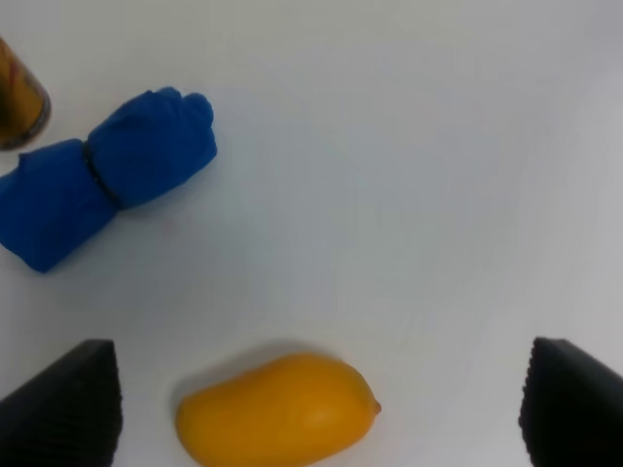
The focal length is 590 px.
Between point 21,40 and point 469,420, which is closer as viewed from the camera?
point 469,420

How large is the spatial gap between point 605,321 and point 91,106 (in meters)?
0.41

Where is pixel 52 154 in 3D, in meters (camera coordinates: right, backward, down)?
(-0.175, -0.400, -0.054)

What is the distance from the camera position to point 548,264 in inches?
16.90

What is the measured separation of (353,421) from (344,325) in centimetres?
7.6

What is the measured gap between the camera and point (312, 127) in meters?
0.46

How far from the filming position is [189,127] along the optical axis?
1.298 ft

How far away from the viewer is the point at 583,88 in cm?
47.4

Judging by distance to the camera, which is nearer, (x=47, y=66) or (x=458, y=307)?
(x=458, y=307)

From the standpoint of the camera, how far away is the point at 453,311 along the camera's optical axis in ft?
1.37

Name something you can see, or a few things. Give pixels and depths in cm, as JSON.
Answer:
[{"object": "mango", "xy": [277, 408], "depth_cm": 34.5}]

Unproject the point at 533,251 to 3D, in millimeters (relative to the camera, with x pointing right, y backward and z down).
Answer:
(159, -432, 12)

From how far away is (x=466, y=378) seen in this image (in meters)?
0.40

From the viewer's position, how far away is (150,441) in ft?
1.27

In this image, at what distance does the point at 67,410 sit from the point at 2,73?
36.4cm

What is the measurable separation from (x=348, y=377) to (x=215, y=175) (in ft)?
0.60

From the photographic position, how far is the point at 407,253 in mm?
430
